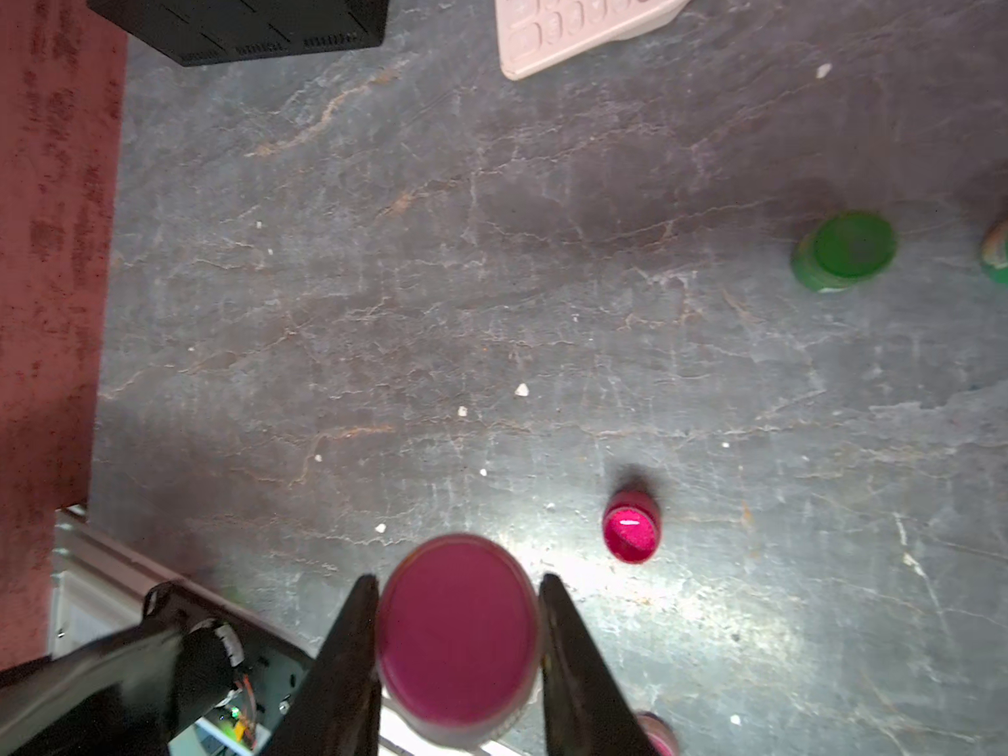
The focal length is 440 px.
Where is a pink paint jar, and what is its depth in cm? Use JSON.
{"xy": [634, 519], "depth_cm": 25.3}
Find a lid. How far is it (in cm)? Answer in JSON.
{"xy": [857, 245], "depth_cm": 20.7}
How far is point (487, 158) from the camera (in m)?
0.32
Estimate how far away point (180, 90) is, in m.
0.46
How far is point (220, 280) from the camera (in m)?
0.44
